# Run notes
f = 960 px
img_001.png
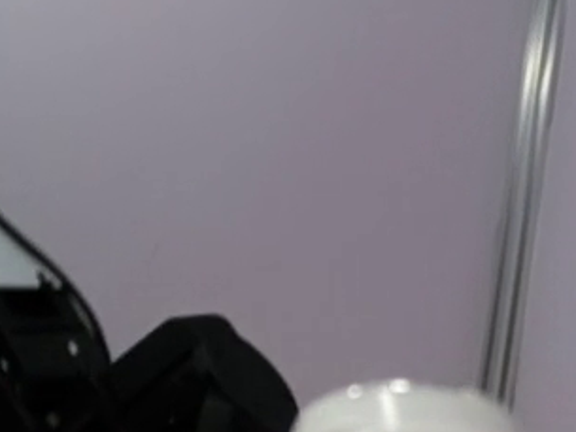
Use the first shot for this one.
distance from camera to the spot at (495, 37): 42.1 in
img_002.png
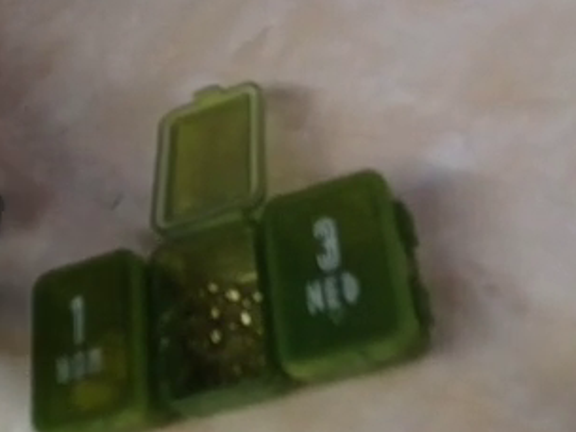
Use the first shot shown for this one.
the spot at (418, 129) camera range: 40.7 in
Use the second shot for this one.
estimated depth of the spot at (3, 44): 12.6 in
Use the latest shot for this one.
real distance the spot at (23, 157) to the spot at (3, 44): 2.2 in
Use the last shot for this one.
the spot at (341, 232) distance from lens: 7.7 in
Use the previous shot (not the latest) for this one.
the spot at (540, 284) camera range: 41.4 in
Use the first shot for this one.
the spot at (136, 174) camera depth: 35.7 in
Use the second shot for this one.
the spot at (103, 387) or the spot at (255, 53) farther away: the spot at (255, 53)
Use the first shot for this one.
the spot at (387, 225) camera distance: 40.4 in
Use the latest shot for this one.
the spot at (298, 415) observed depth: 8.2 in
